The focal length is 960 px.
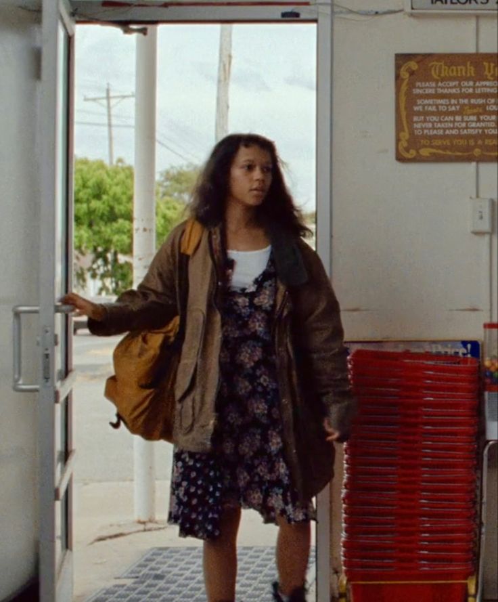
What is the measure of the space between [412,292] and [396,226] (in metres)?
0.25

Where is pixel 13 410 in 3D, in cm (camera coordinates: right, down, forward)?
(-81, 38, 330)

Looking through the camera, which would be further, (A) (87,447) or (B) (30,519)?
(A) (87,447)

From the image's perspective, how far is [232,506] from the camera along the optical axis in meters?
3.13

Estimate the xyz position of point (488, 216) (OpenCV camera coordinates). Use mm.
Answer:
(891, -314, 3553)

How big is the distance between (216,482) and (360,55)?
1.67 meters

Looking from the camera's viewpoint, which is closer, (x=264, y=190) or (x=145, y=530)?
(x=264, y=190)

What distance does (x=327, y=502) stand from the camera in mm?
3574

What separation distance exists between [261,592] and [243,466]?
1136 mm

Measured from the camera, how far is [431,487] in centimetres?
339

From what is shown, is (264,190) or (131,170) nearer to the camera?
(264,190)

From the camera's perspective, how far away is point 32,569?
3.46m

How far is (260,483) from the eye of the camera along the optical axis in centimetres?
310

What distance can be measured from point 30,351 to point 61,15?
117 cm

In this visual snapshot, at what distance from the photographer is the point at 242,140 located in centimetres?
315

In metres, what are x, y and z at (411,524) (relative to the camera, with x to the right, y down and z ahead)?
(0.58, 0.79, 3.39)

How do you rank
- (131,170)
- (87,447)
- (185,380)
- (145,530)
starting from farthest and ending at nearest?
(131,170) > (87,447) > (145,530) > (185,380)

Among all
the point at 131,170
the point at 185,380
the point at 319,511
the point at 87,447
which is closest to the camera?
the point at 185,380

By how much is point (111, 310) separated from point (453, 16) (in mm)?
1701

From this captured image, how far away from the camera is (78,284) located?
23.8 meters

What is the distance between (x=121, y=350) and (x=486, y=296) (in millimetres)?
1393

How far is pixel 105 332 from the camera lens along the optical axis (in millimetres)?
3023

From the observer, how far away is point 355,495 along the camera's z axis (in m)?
3.41
